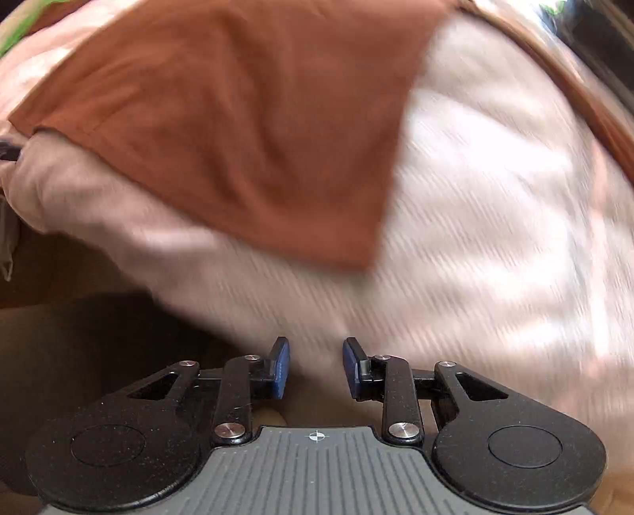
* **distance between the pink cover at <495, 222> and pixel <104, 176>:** 0.24 meters.
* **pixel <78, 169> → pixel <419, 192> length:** 0.22 meters.
